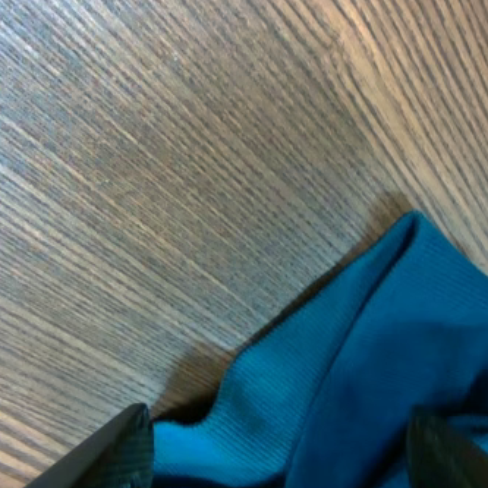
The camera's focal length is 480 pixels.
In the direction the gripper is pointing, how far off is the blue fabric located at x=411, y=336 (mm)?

50

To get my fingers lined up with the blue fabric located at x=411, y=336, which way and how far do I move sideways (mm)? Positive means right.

40

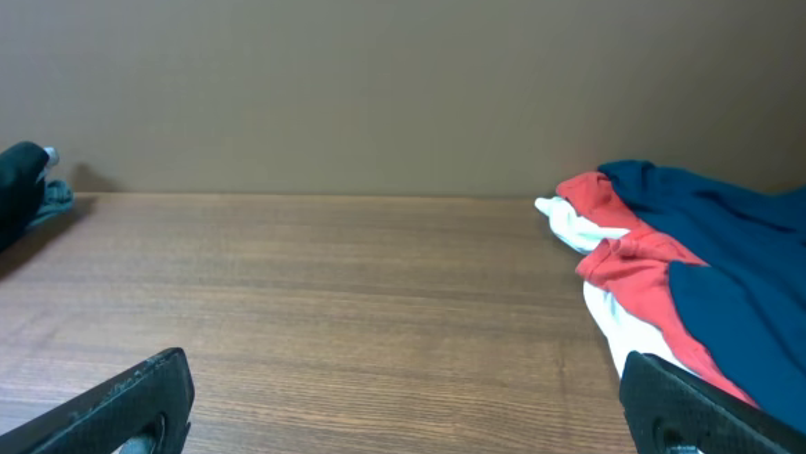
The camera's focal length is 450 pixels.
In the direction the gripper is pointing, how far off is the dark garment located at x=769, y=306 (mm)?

199

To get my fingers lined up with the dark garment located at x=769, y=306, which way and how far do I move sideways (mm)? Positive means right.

260

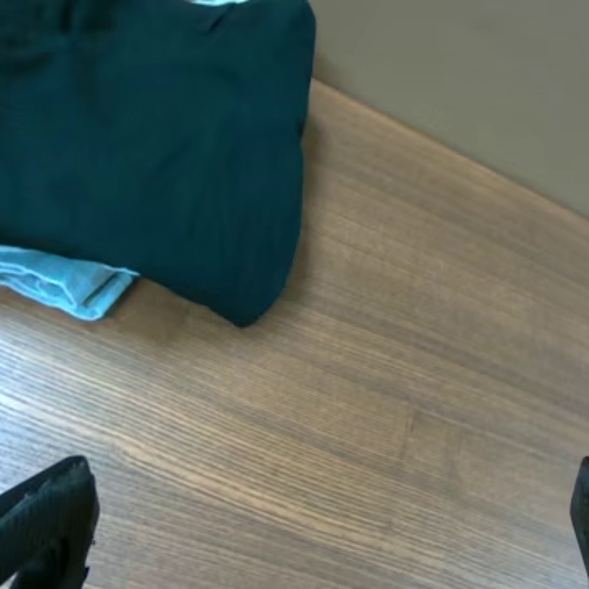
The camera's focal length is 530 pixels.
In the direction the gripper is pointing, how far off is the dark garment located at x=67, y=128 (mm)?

235

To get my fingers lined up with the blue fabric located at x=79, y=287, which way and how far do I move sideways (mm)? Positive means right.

-140

